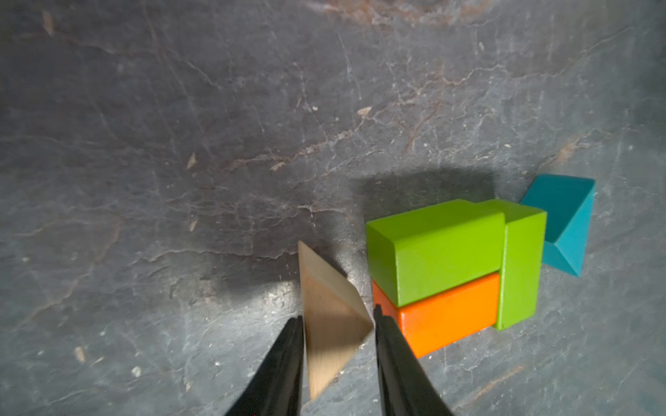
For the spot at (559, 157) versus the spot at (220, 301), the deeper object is the spot at (559, 157).
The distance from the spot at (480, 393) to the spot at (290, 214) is 21 cm.
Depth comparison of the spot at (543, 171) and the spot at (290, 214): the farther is the spot at (543, 171).
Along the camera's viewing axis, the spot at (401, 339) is 8 cm out.
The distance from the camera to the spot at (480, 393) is 19 cm.
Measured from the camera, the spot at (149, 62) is 8 cm away.
